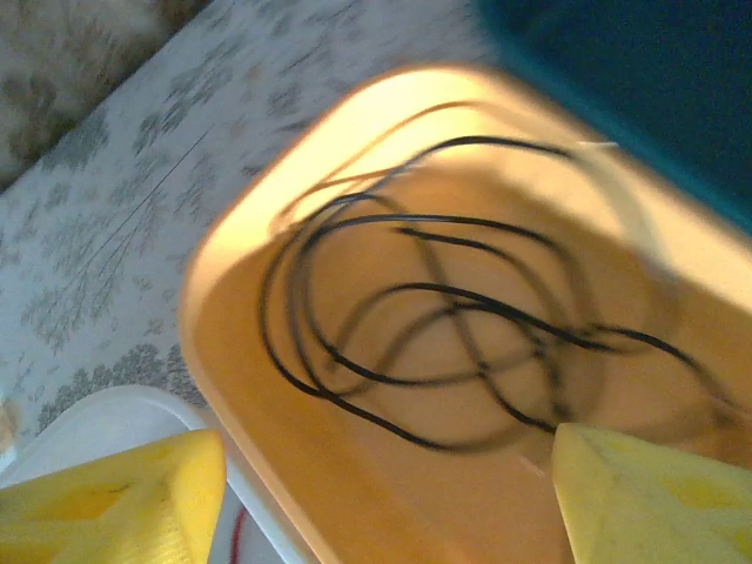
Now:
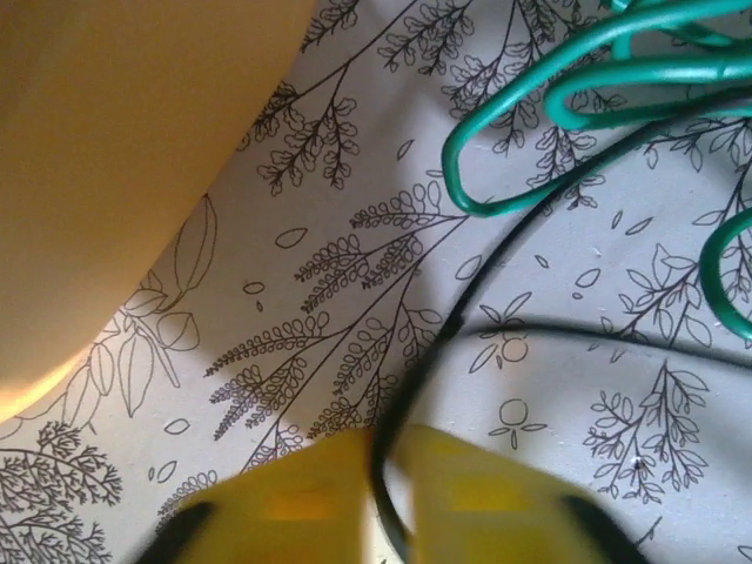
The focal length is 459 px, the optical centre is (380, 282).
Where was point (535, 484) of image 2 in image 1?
on the gripper
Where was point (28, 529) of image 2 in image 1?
out of view
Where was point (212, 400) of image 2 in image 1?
out of view
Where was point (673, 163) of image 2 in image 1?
out of view
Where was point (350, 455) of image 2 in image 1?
on the gripper
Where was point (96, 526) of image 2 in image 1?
out of view
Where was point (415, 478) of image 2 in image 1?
on the gripper
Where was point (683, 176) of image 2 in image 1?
out of view
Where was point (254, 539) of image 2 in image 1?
on the gripper
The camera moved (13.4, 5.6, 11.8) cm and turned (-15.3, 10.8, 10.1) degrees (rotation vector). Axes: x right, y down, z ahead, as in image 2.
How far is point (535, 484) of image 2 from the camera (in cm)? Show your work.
Match in image 1: it moves with the camera, so can't triangulate
Estimated depth ≈ 6.7 cm
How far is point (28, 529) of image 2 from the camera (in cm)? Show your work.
Match in image 1: out of view, so can't triangulate
Estimated depth ≈ 10.1 cm
